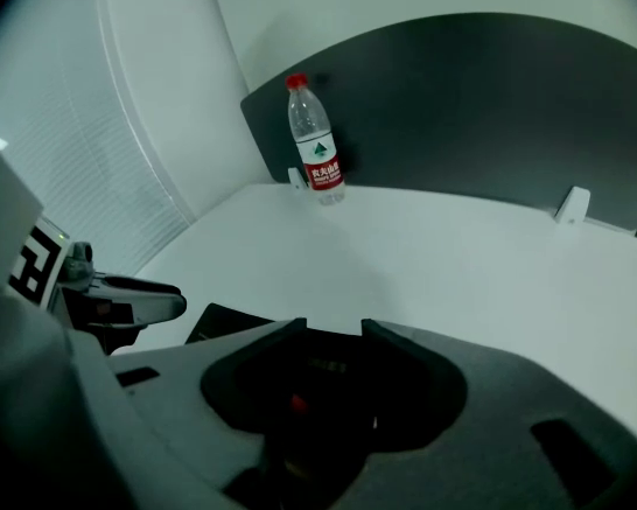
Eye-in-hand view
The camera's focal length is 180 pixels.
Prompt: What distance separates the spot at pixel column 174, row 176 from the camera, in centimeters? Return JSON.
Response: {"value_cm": 46.1}

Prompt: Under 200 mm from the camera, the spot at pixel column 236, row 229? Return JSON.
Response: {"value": false}

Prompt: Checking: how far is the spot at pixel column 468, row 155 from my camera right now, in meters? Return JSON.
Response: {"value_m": 0.165}

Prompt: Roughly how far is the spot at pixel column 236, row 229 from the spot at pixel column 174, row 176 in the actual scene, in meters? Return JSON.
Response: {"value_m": 0.353}

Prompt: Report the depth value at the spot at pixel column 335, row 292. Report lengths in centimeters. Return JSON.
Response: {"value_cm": 19.4}

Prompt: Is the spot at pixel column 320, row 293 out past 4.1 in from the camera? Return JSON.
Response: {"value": true}

